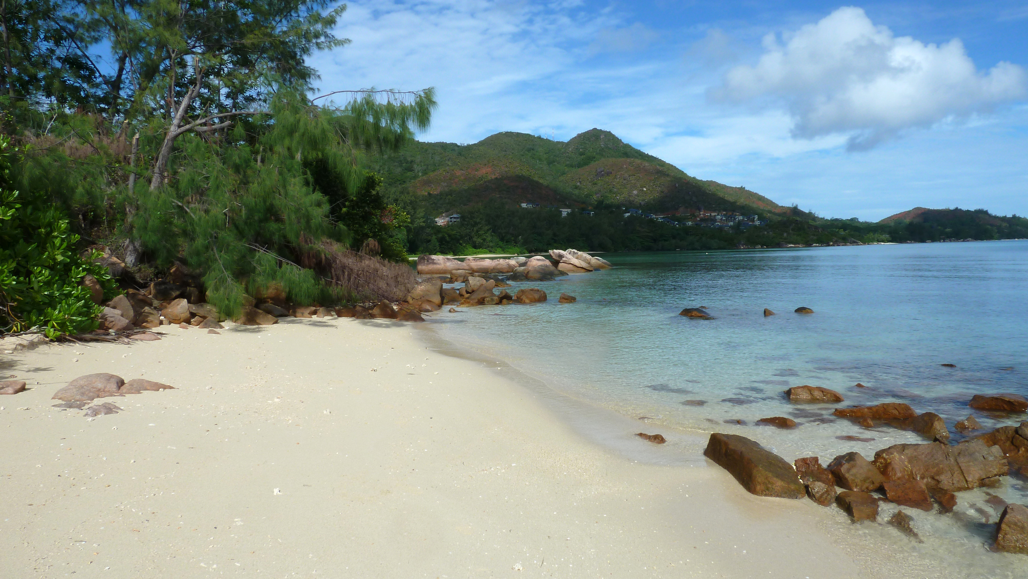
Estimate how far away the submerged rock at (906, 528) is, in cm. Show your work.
Endpoints: (888, 520), (922, 541)
True span ≈ 30.3 cm
Span in the image = √((922 - 888)² + (541 - 520)²) = 40 px
Focal length ≈ 550 px
Distance from the camera = focal length · true span / span in the image = 550 · 30.3 / 40 = 416.6 cm
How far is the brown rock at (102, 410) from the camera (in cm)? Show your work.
Endpoints: (84, 414), (121, 408)
True span ≈ 32.8 cm
Span in the image = √((121 - 84)² + (414 - 408)²) = 37 px
Distance from the camera = focal length · true span / span in the image = 550 · 32.8 / 37 = 487.6 cm
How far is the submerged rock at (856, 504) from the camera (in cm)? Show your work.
Endpoints: (835, 501), (878, 501)
True span ≈ 32.4 cm
Span in the image = 878 - 835 = 43 px
Distance from the camera = focal length · true span / span in the image = 550 · 32.4 / 43 = 414.4 cm
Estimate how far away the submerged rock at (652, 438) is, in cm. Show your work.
Endpoints: (636, 435), (664, 437)
True span ≈ 29.9 cm
Span in the image = √((664 - 636)² + (437 - 435)²) = 28 px
Distance from the camera = focal length · true span / span in the image = 550 · 29.9 / 28 = 587.3 cm
